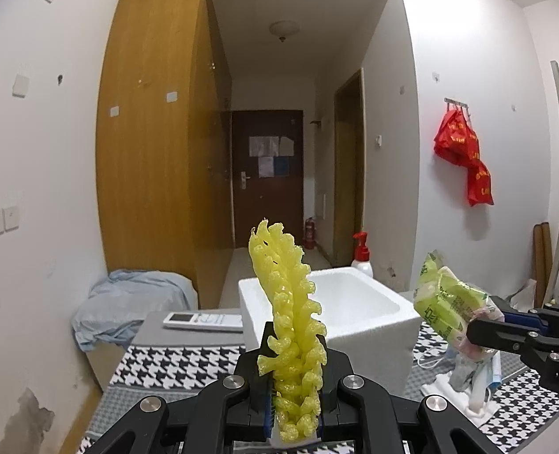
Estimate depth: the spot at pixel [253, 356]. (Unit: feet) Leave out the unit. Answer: 0.3
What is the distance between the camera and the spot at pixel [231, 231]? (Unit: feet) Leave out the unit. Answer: 12.0
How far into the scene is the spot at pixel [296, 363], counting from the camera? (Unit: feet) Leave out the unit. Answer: 0.2
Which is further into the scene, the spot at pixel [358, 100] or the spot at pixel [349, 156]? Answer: spot at pixel [349, 156]
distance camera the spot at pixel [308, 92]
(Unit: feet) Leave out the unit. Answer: 12.3
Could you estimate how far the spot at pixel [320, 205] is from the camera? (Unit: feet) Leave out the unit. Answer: 12.2
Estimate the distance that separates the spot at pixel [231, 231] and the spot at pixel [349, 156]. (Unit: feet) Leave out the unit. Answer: 6.0
